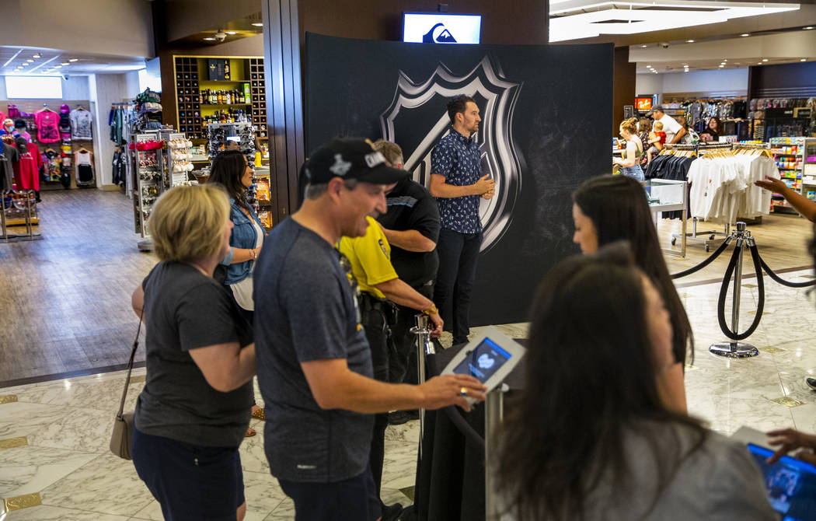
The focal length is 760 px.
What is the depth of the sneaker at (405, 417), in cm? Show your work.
Opposite edges: (388, 419), (419, 415)
Actual span parallel to the image plane ~ 17.5 cm
Span in pixels = sqrt((419 - 388)**2 + (419 - 415)**2) = 31 px
Depth = focal length * actual span / span in pixels = 760 * 17.5 / 31 = 429.0 cm
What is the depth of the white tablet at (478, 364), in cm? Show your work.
Opposite edges: (441, 374), (524, 348)
Actual span parallel to the image plane ~ 18.8 cm
Span in pixels = sqrt((524 - 441)**2 + (374 - 348)**2) = 87 px
Depth = focal length * actual span / span in pixels = 760 * 18.8 / 87 = 164.2 cm
